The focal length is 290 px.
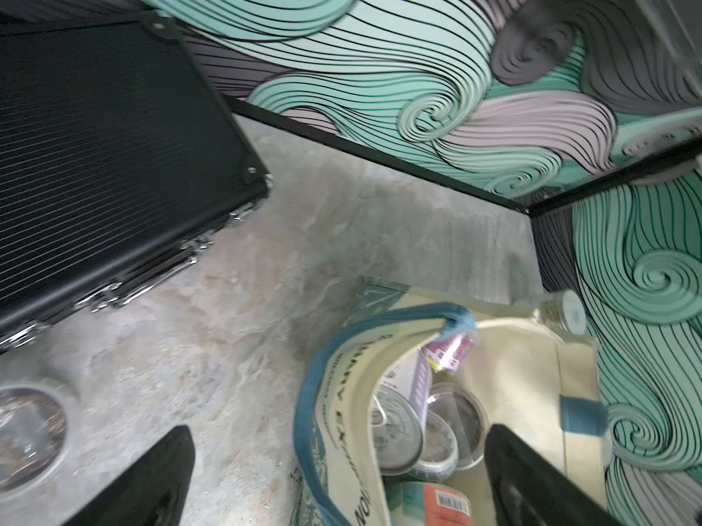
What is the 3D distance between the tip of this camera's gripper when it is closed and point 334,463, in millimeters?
140

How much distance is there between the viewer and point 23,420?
18.7cm

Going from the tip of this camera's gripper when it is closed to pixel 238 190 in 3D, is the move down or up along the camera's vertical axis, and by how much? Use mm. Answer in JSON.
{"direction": "up", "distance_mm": 123}

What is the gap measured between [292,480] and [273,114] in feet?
1.487

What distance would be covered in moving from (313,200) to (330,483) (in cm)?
32.0

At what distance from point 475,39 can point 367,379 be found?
15.90 inches

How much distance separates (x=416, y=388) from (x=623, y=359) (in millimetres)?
681

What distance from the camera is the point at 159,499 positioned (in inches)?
2.89

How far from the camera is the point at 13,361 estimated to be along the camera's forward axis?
0.745 ft

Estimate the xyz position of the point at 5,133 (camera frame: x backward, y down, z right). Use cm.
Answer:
(-21.6, -9.4, -26.7)

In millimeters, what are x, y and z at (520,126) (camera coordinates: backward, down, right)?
(-535, -224, 294)

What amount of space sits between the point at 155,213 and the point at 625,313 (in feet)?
2.875

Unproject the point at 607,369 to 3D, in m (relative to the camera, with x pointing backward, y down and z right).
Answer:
(-0.678, 0.221, 0.568)

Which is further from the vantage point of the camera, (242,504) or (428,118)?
(428,118)

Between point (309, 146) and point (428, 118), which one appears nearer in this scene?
point (309, 146)

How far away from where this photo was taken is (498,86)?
0.451 metres

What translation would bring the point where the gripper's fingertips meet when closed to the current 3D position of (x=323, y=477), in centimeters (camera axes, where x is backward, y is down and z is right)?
(-12.1, 9.6, -1.7)

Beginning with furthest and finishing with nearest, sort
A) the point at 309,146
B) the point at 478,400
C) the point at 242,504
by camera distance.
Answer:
the point at 309,146, the point at 478,400, the point at 242,504

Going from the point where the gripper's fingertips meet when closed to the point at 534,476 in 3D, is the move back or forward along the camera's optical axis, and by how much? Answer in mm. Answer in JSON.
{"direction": "back", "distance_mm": 20}

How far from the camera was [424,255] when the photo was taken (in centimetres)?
52.6

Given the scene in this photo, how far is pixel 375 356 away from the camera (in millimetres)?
213

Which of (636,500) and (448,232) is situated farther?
(636,500)

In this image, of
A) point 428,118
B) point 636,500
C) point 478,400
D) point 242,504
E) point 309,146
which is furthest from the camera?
point 636,500

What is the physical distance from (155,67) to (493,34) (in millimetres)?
387

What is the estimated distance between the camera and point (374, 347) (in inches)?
8.67

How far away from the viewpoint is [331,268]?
16.33 inches

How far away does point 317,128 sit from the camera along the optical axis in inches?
18.95
